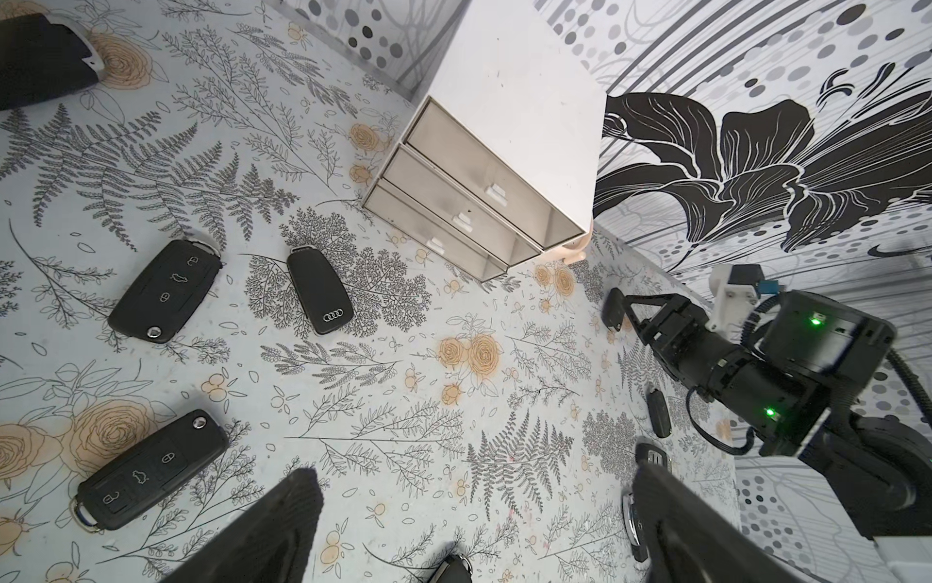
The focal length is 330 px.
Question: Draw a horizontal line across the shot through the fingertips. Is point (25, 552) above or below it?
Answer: Below

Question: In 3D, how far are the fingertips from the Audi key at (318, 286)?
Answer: About 213 millimeters

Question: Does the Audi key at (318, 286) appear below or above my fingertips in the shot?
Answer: Above

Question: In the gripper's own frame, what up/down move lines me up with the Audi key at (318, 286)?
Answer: 25 millimeters down

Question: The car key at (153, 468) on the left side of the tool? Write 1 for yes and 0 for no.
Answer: 1

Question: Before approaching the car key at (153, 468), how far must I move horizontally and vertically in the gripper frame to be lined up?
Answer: 187 millimeters left, 84 millimeters down

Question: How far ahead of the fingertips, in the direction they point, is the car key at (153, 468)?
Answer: About 65 millimeters

